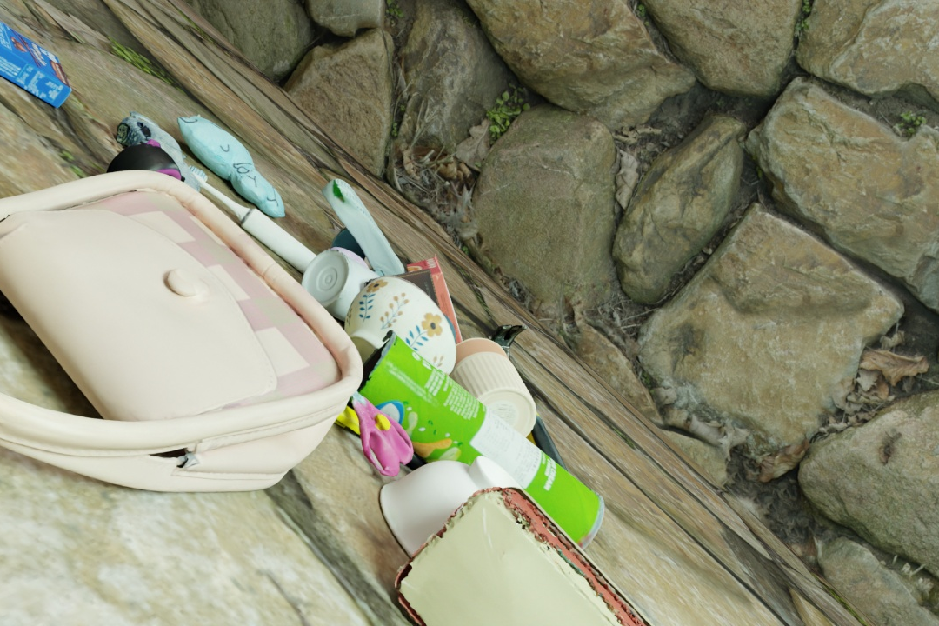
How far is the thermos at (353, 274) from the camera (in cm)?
88.9
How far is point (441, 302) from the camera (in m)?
1.030
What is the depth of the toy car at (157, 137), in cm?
80.7
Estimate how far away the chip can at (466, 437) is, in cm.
67.2
